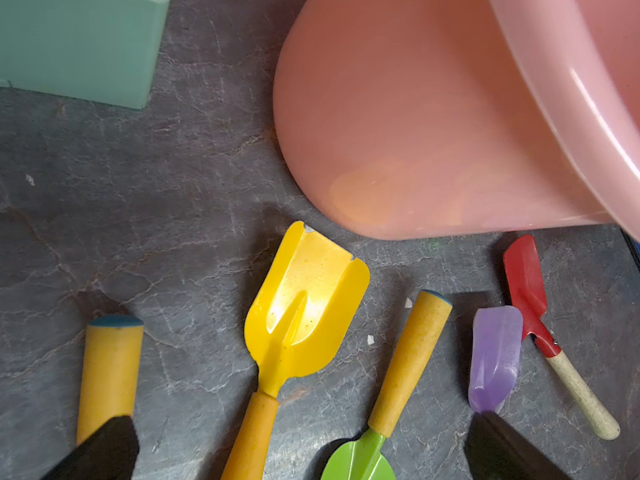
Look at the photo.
Measure how far the spot at (249, 445) and the spot at (512, 212) are from each other. (in millimeters) No need to be exact. Say it as you would aloud.
One hundred seventy-five millimetres

i need the depth for the spot at (512, 212)
(in millimeters) No need to be exact. Say it as you would aloud.
One hundred fifty-four millimetres

Distance between the spot at (355, 79) and the spot at (81, 427) please
(in millimeters) No need to be exact. Say it as you would aloud.
One hundred ninety-five millimetres

Is it more than 600 millimetres from the camera to the spot at (429, 271)? True or false?
False

How far from the camera would you say the spot at (249, 445) is (millimeters)? No need to be exact. Say it as you would aloud.
One hundred ninety-four millimetres

What's the camera's distance to the spot at (381, 208) (millimeters)? No need to be exact. Say it as you would aloud.
Two hundred one millimetres

Estimate depth: the spot at (81, 427). (in millimeters) No need to be exact. Say it as you would aloud.
One hundred fifty-nine millimetres

Is the spot at (631, 259) or the spot at (355, 79) the nearer one?
The spot at (355, 79)

